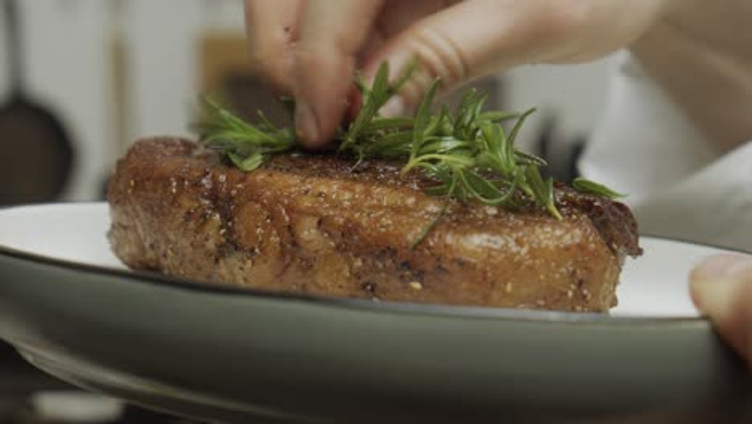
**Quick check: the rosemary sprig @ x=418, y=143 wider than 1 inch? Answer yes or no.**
yes

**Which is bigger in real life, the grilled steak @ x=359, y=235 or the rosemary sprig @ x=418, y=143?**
my pick is the grilled steak

